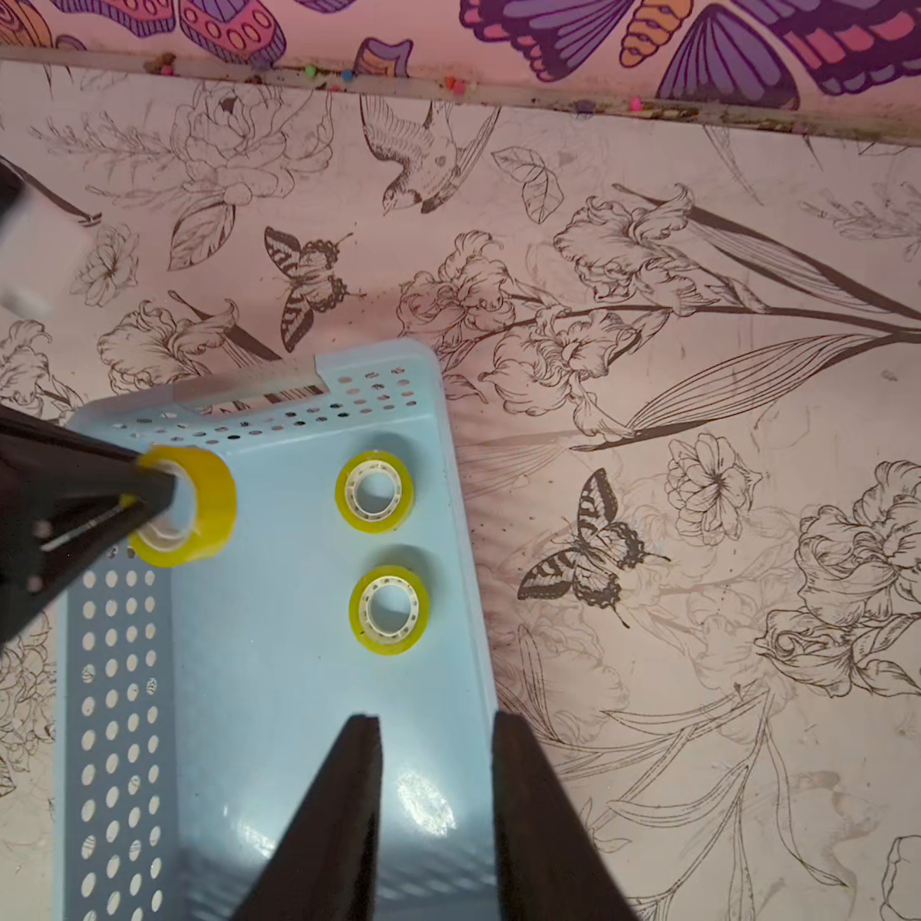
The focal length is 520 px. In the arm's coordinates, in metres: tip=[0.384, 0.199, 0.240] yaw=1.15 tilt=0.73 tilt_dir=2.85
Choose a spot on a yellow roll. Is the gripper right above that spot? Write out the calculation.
Yellow roll: at (382, 641)
Spot straight below the gripper: (473, 661)
Error right in the image ≈ -0.057 m
Error up in the image ≈ 0.002 m
Image right, in the arm's axes = (cos(yaw), sin(yaw)) = (cos(1.15), sin(1.15)) = (0.408, 0.913)
Image up, in the arm's axes = (-sin(yaw), cos(yaw)) = (-0.913, 0.408)
Move = error right × image right + error up × image up = -0.057 × (0.408, 0.913) + 0.002 × (-0.913, 0.408) = (-0.025, -0.051) m
Goal = tip + move = (0.384, 0.199) + (-0.025, -0.051) = (0.359, 0.148) m
Length of the move = √((-0.025)² + (-0.051)²) = 0.057 m
Lined up (within 0.02 m)? 0.057 ≥ 0.02, so no
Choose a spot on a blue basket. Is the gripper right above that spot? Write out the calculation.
Blue basket: at (219, 673)
Spot straight below the gripper: (473, 661)
Error right in the image ≈ -0.166 m
Error up in the image ≈ -0.019 m
Image right, in the arm's axes = (cos(yaw), sin(yaw)) = (cos(1.15), sin(1.15)) = (0.408, 0.913)
Image up, in the arm's axes = (-sin(yaw), cos(yaw)) = (-0.913, 0.408)
Move = error right × image right + error up × image up = -0.166 × (0.408, 0.913) + (-0.019) × (-0.913, 0.408) = (-0.050, -0.159) m
Goal = tip + move = (0.384, 0.199) + (-0.050, -0.159) = (0.334, 0.040) m
Length of the move = √((-0.050)² + (-0.159)²) = 0.167 m
Lined up (within 0.02 m)? 0.167 ≥ 0.02, so no
